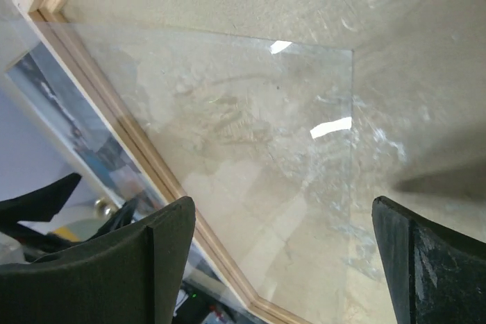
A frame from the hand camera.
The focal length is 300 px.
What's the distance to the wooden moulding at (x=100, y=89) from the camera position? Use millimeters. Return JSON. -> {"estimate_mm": 290}
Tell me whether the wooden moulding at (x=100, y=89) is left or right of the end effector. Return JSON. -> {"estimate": "left"}
